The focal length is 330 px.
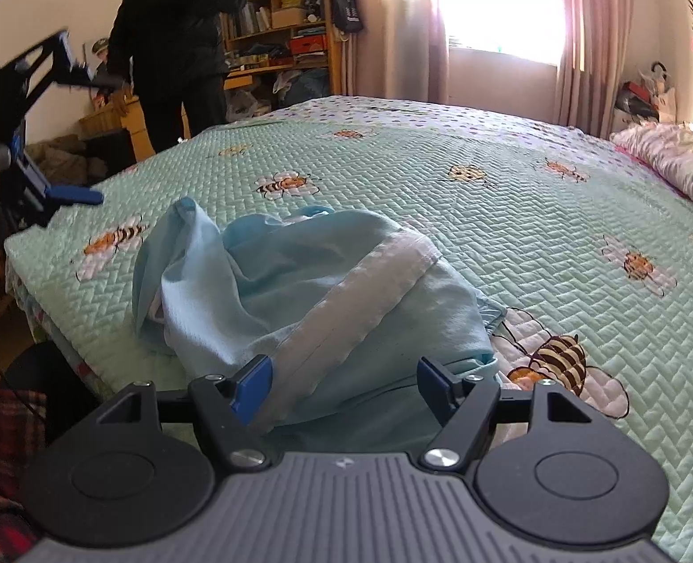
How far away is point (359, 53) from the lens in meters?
2.080

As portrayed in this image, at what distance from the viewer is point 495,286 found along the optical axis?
31.7 cm

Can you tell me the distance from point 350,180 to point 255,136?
54.7cm

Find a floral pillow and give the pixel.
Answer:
(665, 158)

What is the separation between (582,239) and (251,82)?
2212 millimetres

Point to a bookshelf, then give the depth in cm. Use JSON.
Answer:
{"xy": [283, 38], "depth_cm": 200.3}

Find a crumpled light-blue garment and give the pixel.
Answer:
(301, 282)

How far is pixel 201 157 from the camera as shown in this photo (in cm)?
78.0

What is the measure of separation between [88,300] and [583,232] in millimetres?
694

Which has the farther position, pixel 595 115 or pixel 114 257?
pixel 595 115

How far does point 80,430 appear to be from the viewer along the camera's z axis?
0.052 meters

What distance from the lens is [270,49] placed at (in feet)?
6.790

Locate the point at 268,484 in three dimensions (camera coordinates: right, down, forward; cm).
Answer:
(-1.4, 3.6, 5.0)

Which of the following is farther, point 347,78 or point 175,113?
point 347,78

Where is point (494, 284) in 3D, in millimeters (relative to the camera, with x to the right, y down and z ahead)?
(153, 3, 321)

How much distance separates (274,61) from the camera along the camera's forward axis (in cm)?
207.3

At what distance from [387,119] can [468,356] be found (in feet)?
3.742

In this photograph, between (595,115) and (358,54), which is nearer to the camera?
(595,115)

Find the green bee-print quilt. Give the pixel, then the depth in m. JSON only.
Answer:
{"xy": [479, 207], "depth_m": 0.474}

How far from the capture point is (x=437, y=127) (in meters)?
0.988

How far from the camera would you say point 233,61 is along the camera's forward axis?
198.8 cm
